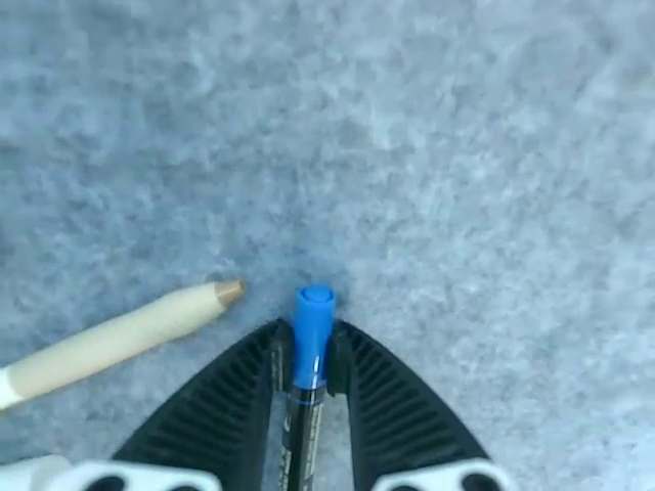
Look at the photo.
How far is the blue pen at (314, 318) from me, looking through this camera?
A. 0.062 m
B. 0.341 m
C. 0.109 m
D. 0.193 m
C
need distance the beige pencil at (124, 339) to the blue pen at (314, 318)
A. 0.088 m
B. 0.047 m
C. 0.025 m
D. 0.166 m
B
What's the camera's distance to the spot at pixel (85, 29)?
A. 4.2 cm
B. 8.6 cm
B
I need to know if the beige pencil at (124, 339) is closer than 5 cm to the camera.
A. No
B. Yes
A
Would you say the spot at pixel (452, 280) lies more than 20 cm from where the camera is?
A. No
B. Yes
A
